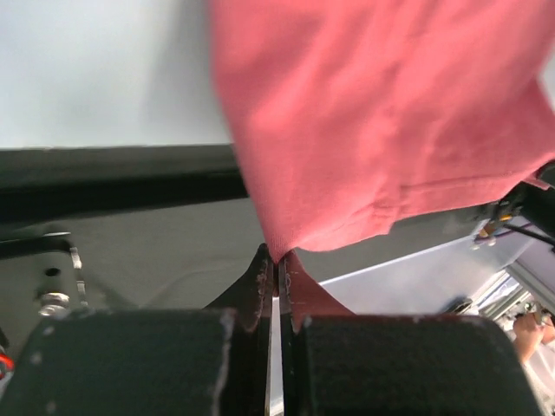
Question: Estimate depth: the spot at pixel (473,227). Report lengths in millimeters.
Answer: 427 millimeters.

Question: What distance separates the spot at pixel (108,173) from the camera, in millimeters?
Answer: 153 millimeters.

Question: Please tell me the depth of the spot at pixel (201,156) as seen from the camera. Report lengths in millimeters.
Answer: 170 millimeters.

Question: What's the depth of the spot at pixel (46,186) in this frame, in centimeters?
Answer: 14.5 centimeters.

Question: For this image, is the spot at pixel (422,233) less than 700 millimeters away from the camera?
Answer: Yes.

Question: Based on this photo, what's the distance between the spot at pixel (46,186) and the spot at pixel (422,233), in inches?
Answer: 13.3 inches.

